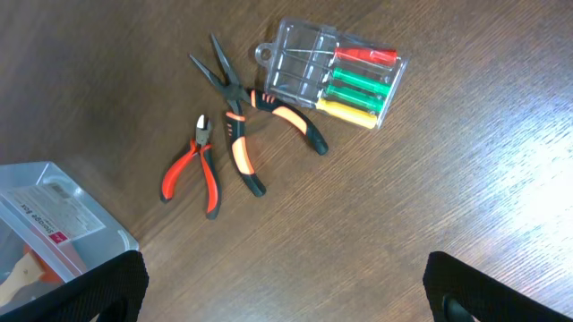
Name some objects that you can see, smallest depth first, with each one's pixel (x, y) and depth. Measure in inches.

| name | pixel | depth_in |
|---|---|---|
| red screwdriver | [388, 57] | 9.7 |
| green screwdriver | [372, 103] | 10.1 |
| yellow screwdriver | [346, 113] | 10.1 |
| clear plastic bin | [354, 80] | 10.2 |
| needle nose pliers | [234, 92] | 11.3 |
| clear plastic bin | [53, 233] | 11.3 |
| red diagonal cutting pliers | [200, 145] | 12.2 |

